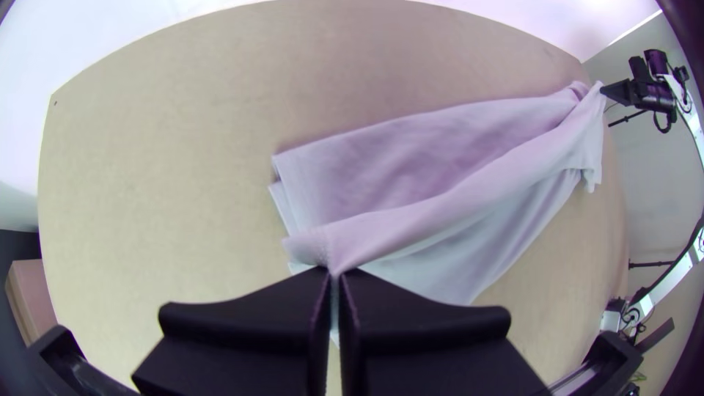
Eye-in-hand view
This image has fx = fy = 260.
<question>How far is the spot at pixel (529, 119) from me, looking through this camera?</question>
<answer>0.242 meters</answer>
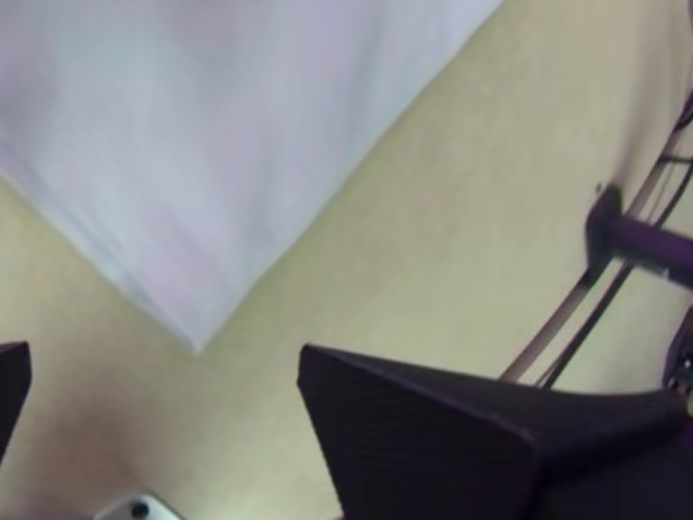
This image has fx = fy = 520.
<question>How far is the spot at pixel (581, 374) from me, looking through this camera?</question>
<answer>0.372 meters</answer>
